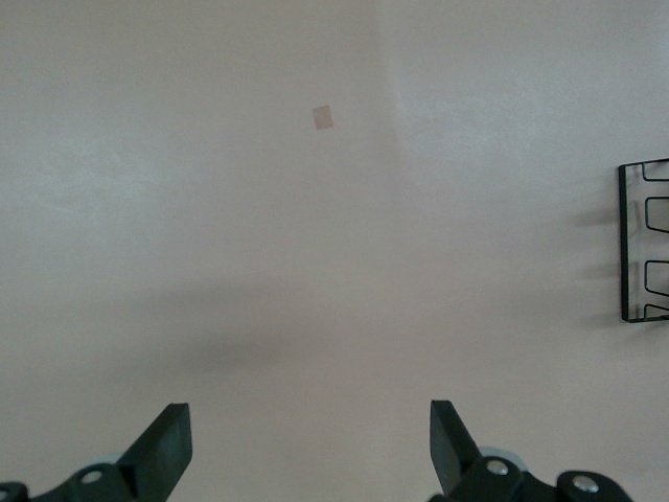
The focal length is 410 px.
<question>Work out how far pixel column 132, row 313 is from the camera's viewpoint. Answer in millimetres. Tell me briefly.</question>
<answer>Along the camera's viewing axis, pixel column 132, row 313 is 597 mm out.</answer>
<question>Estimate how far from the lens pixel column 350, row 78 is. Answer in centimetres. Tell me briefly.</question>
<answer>Pixel column 350, row 78 lies at roughly 54.6 cm from the camera.</answer>
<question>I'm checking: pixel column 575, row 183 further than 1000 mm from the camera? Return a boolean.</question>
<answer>False</answer>
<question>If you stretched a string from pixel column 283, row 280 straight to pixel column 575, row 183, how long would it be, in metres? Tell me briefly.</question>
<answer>The Euclidean distance from pixel column 283, row 280 to pixel column 575, row 183 measures 0.432 m.</answer>
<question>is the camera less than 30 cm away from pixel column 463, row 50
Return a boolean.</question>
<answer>False</answer>
